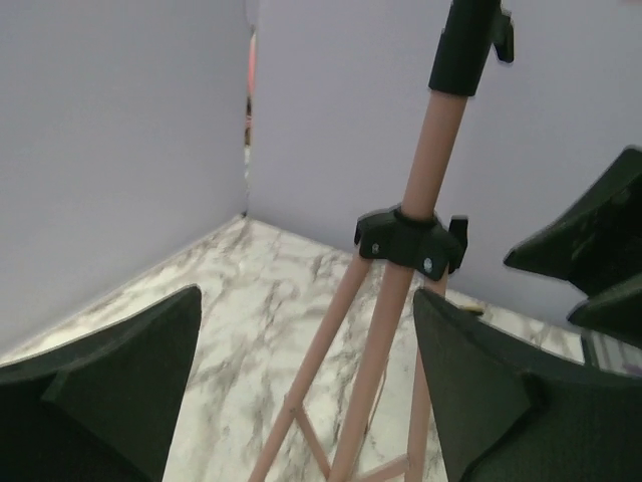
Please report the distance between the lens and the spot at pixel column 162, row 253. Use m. about 0.712 metres
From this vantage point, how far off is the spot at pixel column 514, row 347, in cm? about 8.8 centimetres
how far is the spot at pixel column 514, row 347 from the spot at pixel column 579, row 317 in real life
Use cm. about 15.3 centimetres
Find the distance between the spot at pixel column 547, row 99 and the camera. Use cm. about 60.2 centimetres
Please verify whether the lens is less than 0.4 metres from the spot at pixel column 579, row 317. yes
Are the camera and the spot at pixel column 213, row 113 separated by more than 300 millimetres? yes
